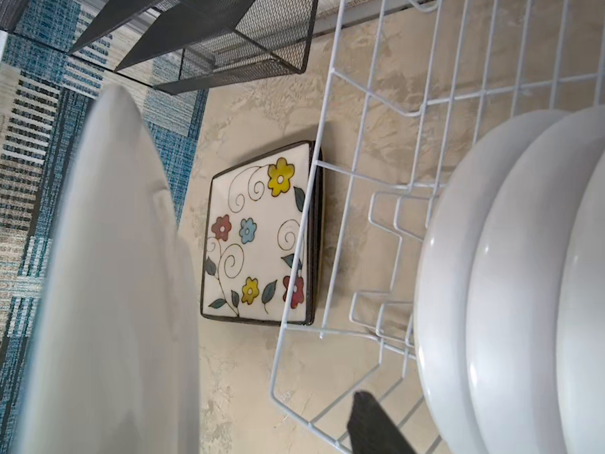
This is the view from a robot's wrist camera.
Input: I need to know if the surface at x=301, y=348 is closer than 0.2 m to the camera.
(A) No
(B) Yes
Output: (A) No
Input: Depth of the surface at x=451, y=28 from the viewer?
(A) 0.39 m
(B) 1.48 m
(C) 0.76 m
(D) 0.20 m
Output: (A) 0.39 m
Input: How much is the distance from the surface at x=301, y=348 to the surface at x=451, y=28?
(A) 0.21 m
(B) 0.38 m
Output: (B) 0.38 m
